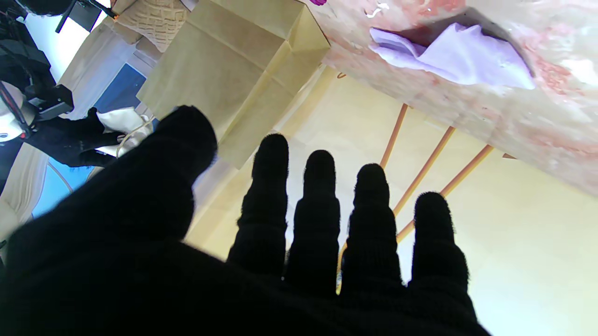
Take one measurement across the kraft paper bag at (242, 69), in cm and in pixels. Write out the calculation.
Physical span ≈ 22.9 cm
Endpoints: (181, 28), (291, 101)
Apparent span = √((291 - 181)² + (101 - 28)²) = 132 px
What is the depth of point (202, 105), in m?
0.39
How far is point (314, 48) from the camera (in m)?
0.43
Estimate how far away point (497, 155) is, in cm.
40.5
